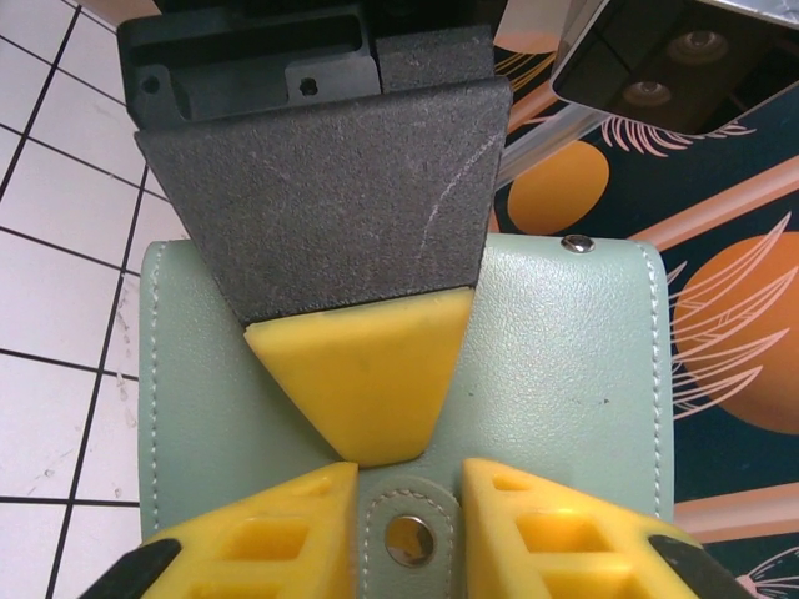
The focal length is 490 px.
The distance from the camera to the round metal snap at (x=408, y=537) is four inches.
